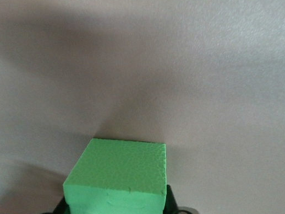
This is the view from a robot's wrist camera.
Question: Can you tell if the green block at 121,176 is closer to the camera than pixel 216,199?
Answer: yes

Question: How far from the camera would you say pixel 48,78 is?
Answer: 15.9 cm

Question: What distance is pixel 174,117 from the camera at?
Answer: 16.0 cm

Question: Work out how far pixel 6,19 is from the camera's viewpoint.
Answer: 14.8 cm

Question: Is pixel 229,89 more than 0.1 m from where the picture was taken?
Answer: yes

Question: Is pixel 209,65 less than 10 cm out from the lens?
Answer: no

